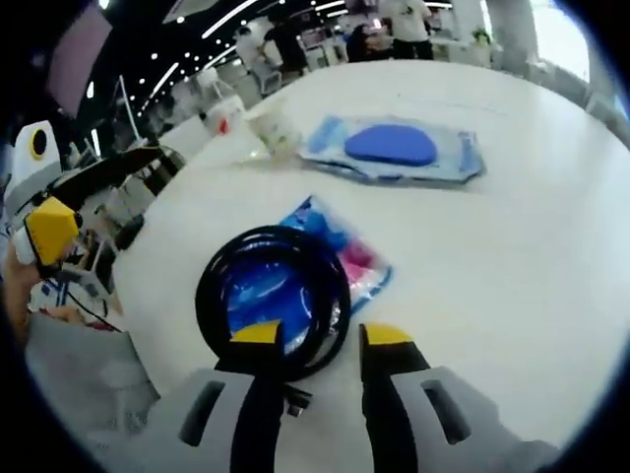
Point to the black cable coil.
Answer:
(273, 302)

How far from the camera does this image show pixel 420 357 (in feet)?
0.227

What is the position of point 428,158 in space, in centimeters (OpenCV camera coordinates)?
(11.4, -7.8, 18.6)

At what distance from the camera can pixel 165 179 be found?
1.222 metres

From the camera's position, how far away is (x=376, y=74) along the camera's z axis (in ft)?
1.617

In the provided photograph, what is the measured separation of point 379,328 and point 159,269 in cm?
29.3

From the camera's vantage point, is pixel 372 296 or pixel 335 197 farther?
pixel 335 197

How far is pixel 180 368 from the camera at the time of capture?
5.31 inches

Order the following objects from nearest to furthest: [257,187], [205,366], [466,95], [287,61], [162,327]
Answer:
1. [205,366]
2. [162,327]
3. [257,187]
4. [466,95]
5. [287,61]

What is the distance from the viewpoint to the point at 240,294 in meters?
0.140

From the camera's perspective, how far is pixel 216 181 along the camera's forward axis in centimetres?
32.0

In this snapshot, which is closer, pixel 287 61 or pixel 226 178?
pixel 226 178

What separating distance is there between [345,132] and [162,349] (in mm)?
348

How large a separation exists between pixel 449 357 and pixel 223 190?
1.083ft

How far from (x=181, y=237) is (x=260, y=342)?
249 mm

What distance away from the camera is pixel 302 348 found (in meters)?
0.112

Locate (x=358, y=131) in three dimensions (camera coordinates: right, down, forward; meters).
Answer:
(0.052, -0.134, 0.249)

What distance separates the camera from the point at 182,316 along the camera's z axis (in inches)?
6.72
